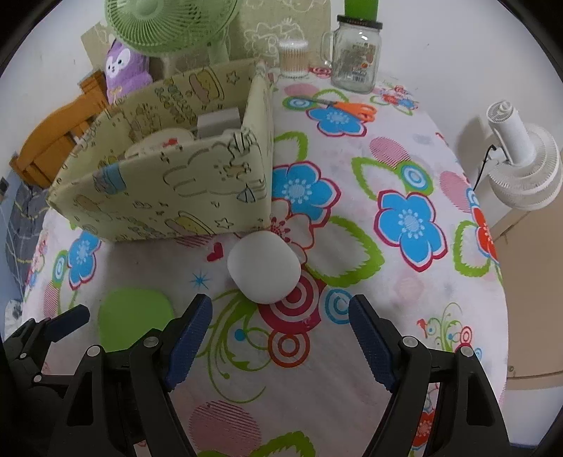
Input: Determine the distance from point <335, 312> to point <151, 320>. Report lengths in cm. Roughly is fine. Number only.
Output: 15
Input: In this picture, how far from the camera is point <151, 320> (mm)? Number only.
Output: 146
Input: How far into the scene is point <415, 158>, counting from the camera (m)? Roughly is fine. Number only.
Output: 0.21
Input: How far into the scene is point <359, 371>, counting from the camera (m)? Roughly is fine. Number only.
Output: 0.13
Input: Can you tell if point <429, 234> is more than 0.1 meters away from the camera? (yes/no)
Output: Yes
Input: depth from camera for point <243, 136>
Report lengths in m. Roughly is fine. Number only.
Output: 0.10
